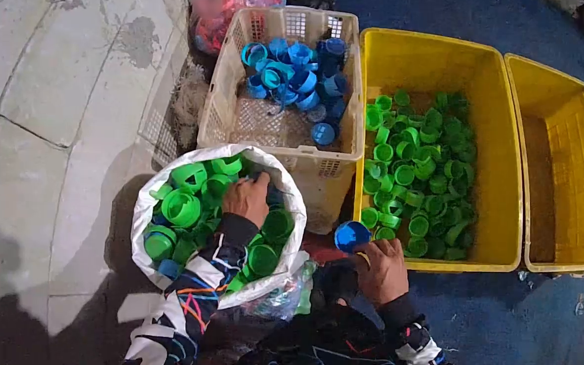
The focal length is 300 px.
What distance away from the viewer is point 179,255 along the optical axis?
0.520 metres

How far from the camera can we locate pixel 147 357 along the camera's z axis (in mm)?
283

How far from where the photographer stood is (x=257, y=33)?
2.822 ft

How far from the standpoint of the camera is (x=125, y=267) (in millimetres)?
681

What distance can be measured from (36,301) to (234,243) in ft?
1.374

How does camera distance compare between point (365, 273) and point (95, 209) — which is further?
point (95, 209)

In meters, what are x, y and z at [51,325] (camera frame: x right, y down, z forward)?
(-0.470, 0.270, 0.400)

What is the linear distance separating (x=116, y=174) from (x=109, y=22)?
359 millimetres

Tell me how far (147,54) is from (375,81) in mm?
737

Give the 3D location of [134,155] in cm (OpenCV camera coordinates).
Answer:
(-40.5, -7.4, 70.5)

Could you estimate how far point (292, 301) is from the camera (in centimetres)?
91.4

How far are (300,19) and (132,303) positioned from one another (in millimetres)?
940

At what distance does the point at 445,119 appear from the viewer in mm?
878

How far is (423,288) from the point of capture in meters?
1.255

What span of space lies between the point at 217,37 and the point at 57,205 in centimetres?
67.3

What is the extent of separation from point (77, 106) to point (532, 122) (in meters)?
1.544

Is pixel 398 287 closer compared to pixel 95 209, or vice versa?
pixel 398 287

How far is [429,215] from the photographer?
0.839m

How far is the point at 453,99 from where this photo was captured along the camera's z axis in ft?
3.084

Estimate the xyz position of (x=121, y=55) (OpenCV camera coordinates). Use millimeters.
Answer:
(-393, -301, 580)
